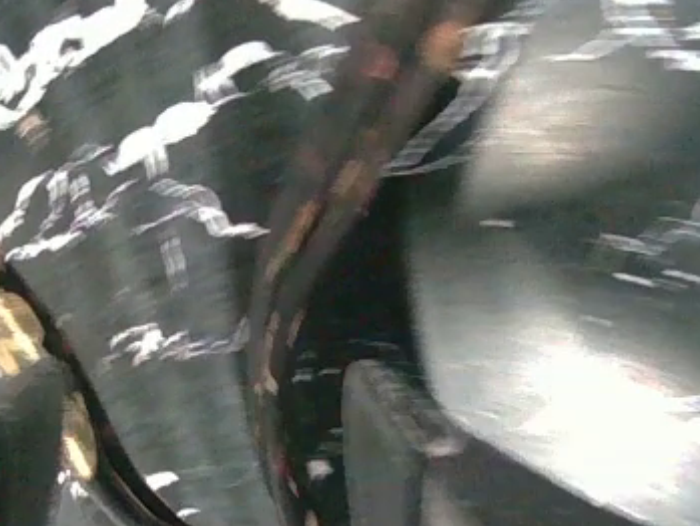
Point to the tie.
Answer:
(384, 45)

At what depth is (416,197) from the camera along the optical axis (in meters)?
0.20

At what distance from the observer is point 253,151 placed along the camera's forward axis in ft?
0.71

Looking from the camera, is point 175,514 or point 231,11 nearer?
point 231,11

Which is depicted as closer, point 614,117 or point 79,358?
point 614,117

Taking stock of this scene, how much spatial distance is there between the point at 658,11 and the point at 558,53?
1.9cm

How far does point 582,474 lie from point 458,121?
0.266 ft

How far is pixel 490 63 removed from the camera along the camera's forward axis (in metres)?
0.18

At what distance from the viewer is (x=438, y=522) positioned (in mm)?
86

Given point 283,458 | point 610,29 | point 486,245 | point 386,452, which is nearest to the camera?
point 386,452

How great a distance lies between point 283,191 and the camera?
0.21 meters

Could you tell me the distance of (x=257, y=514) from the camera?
24.1cm

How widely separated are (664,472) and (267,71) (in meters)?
0.12

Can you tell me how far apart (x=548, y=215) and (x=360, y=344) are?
0.06 m

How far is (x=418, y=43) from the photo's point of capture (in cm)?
19.0

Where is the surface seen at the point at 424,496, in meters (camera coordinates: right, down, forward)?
(0.007, 0.024, 0.091)

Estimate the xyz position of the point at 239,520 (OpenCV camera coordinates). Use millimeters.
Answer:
(-32, 74, 245)

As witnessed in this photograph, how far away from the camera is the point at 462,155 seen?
0.630 feet
